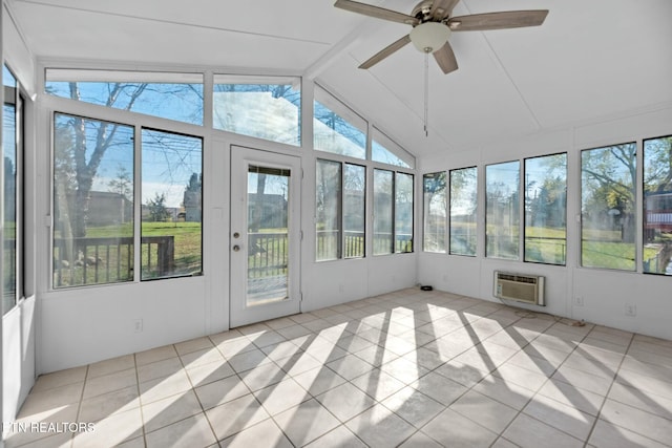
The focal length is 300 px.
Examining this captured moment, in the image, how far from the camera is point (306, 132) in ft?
13.6

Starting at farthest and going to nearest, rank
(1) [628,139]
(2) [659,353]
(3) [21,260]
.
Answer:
(1) [628,139]
(2) [659,353]
(3) [21,260]

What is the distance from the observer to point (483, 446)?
1.71 metres

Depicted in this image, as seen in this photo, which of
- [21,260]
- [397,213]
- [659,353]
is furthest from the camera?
[397,213]

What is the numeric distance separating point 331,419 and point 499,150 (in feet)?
14.4

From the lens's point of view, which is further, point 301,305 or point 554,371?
point 301,305

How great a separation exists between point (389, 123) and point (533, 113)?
200 cm

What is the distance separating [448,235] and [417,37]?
3.73 meters

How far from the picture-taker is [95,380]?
238 cm

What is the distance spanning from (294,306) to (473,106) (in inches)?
142

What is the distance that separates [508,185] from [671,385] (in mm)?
2905

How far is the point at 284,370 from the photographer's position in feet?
8.38

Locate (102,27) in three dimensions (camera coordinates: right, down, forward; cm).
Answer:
(-185, -156, 236)

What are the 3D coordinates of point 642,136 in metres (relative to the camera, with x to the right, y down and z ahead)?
(3.54, -1.01, 3.44)

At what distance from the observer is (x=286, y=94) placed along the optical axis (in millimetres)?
3998

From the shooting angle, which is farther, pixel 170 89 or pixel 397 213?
pixel 397 213

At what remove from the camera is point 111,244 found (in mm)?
2816

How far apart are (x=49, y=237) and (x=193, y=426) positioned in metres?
2.02

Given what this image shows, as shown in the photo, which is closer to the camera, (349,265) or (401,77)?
(401,77)

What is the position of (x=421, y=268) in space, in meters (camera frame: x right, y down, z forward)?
(1.64, 0.84, 5.70)

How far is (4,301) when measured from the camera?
1.90 m

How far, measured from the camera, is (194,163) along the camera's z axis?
3.28 m

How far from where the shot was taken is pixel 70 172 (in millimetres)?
2619
